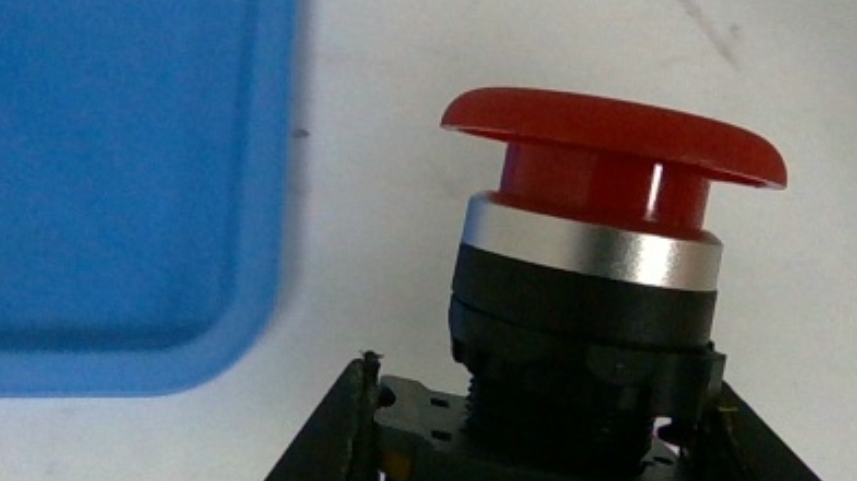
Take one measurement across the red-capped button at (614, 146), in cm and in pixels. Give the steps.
Actual size ≈ 1.2 cm
Edge pixels: (602, 224), (622, 101)
Apparent size = √((622 − 602)² + (224 − 101)²) = 125 px
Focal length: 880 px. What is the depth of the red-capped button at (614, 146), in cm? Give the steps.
Depth = focal length × actual size ÷ apparent size = 880 × 1.2 ÷ 125 = 8.4 cm
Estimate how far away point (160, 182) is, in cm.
31.8
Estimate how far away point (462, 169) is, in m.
0.330
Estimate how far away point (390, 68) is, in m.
0.348
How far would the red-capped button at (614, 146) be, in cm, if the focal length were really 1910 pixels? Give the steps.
Depth = focal length × actual size ÷ apparent size = 1910 × 1.2 ÷ 125 = 18.3 cm
